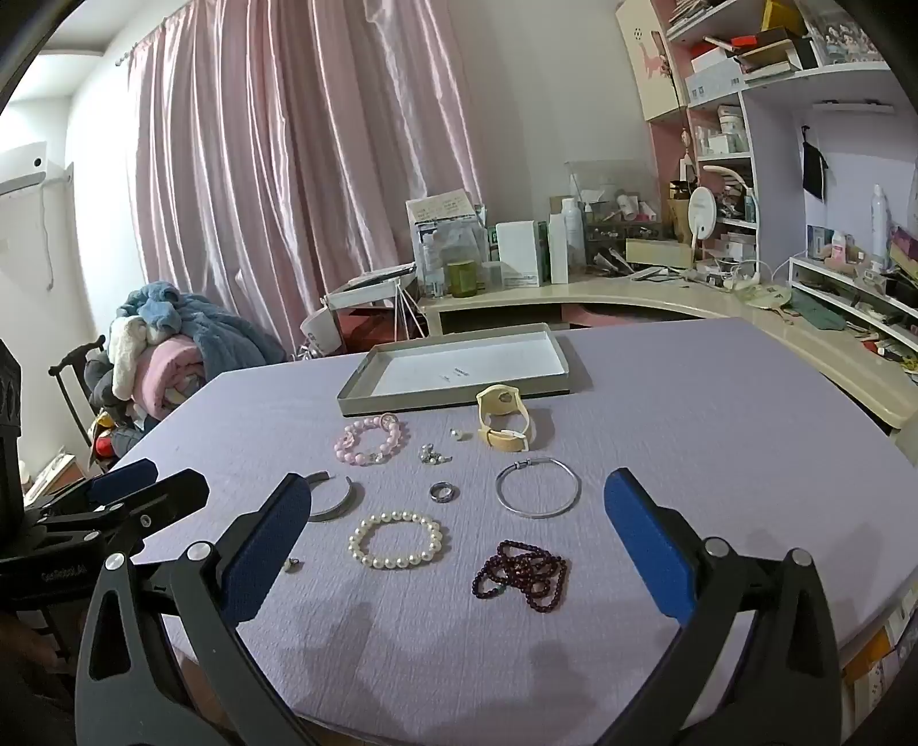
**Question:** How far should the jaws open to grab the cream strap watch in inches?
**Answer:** about 2.2 inches

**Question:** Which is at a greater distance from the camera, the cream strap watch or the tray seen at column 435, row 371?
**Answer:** the tray

